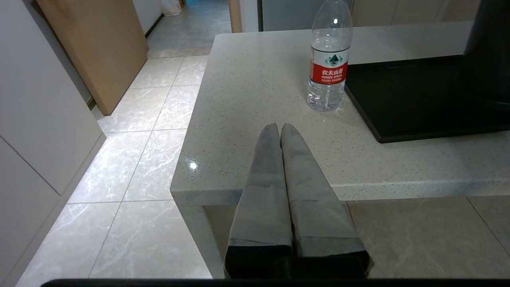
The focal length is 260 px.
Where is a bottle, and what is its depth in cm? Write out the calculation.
Pixel: (332, 28)
Edges: (311, 54), (348, 56)
Span in the image = sqrt((348 - 311)^2 + (56 - 54)^2) = 37 px
Actual span: about 6.0 cm
Distance = focal length * actual span / span in the image = 260 * 6.0 / 37 = 42.2 cm
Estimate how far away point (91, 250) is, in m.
1.28
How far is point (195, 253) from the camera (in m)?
1.23
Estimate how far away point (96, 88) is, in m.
1.99
